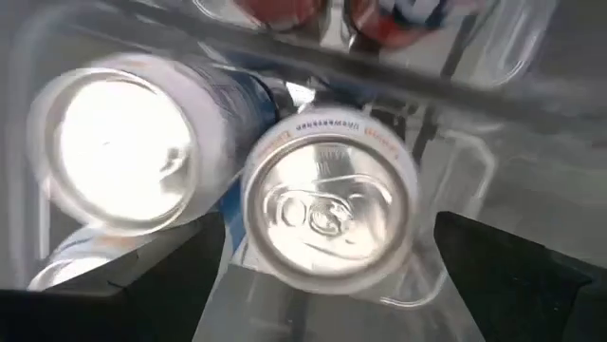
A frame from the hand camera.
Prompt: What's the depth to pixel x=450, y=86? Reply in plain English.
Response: The z-distance from the camera to pixel x=450, y=86 is 19.8 centimetres.

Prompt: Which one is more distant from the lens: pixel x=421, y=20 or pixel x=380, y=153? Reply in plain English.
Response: Between pixel x=421, y=20 and pixel x=380, y=153, the more distant from the lens is pixel x=421, y=20.

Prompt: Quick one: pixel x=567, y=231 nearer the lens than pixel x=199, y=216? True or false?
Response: false

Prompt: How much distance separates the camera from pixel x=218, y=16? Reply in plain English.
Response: The depth at pixel x=218, y=16 is 19.6 centimetres.

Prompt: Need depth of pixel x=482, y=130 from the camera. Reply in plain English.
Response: The distance between the camera and pixel x=482, y=130 comes out to 20.4 centimetres.

